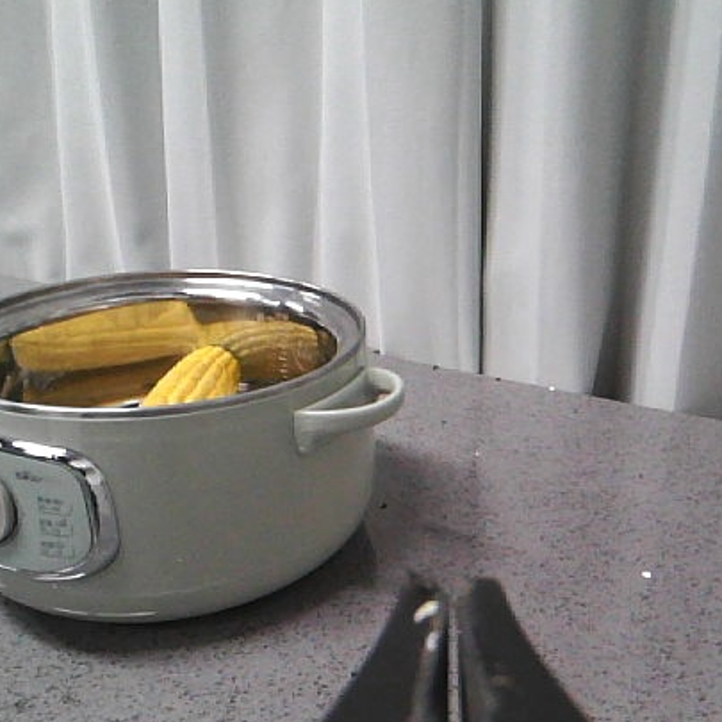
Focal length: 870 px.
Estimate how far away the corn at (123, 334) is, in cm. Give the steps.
Actual span ≈ 12.1 cm
Endpoints: (14, 353), (197, 322)
Span in the image = √((197 − 14)² + (353 − 322)²) = 186 px
Depth = focal length × actual span / span in the image = 870 × 12.1 / 186 = 56.6 cm
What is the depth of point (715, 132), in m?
0.679
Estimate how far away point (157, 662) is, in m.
0.448
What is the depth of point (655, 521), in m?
0.585
